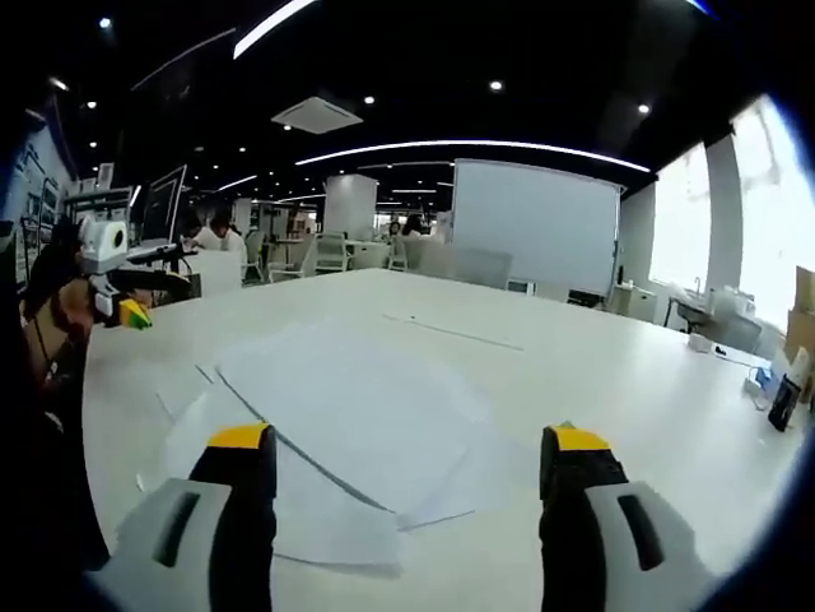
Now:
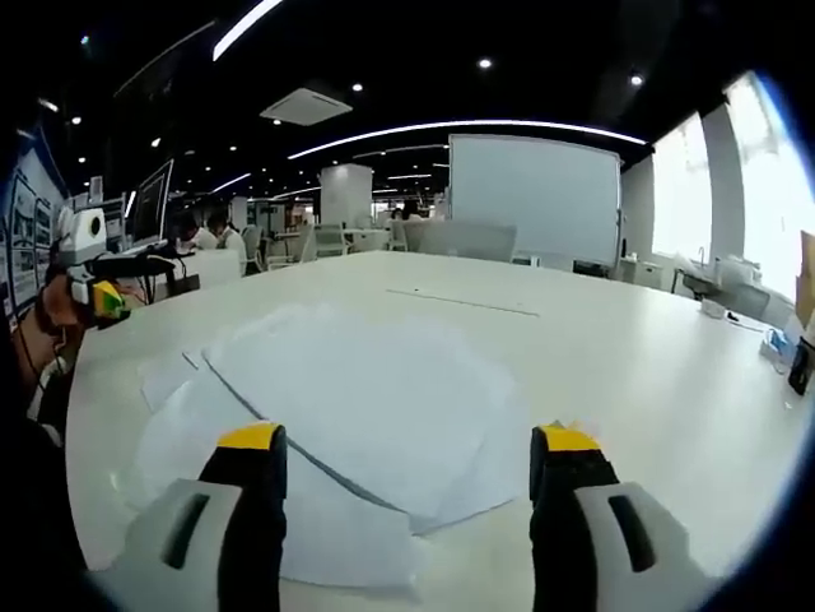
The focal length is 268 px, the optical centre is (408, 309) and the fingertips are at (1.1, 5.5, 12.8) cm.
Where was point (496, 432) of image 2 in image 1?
[472, 453]
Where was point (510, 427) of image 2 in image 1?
[485, 450]
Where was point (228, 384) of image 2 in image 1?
[244, 400]
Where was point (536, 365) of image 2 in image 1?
[516, 398]
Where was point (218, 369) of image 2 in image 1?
[232, 384]
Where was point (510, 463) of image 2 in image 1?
[480, 479]
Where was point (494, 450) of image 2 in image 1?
[472, 465]
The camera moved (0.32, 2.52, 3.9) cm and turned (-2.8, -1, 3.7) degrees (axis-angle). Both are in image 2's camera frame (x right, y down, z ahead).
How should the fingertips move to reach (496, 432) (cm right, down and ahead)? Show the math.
In image 1: (472, 453)
Lens distortion: too large to triangulate
Depth by eye ≈ 16.4 cm
Right of the camera ≈ 6.0 cm
Down from the camera ≈ 8.5 cm
Offset = (right, down, depth) - fingertips = (6.0, 8.5, 16.4) - (1.1, 5.5, 12.8) = (4.9, 3.0, 3.6) cm
Would the fingertips close on that exact spot? no
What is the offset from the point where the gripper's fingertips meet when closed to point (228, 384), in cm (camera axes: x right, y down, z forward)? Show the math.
In image 1: (244, 400)
Lens distortion: too large to triangulate
Depth by eye ≈ 20.1 cm
Right of the camera ≈ -16.7 cm
Down from the camera ≈ 6.9 cm
Offset = (right, down, depth) - fingertips = (-16.7, 6.9, 20.1) - (1.1, 5.5, 12.8) = (-17.8, 1.4, 7.3) cm
Would the fingertips close on that exact spot? no
